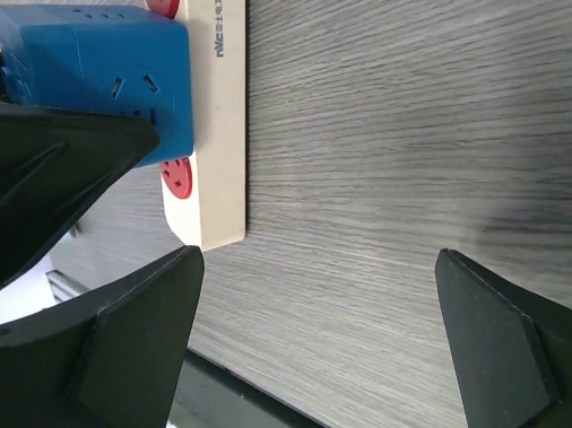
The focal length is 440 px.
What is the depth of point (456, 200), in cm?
15.5
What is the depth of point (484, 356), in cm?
10.5
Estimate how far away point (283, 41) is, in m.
0.193
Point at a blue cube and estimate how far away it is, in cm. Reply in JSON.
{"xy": [101, 60], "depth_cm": 16.2}
